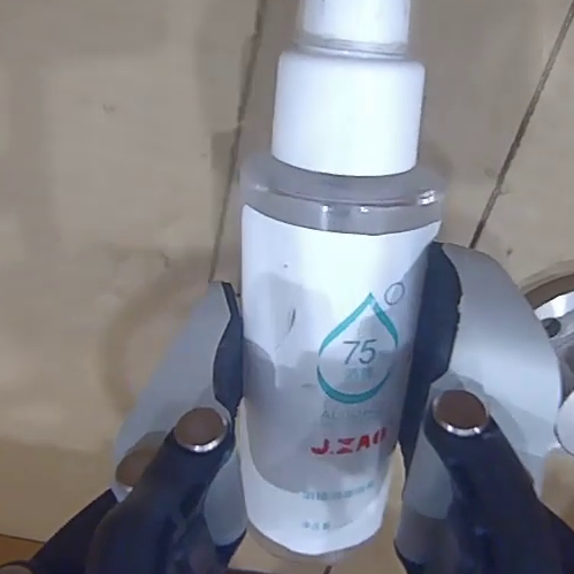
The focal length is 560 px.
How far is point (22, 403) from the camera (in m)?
0.159
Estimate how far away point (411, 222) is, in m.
0.097
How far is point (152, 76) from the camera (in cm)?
11.7
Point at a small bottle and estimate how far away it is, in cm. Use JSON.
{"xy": [342, 216], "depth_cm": 9.2}
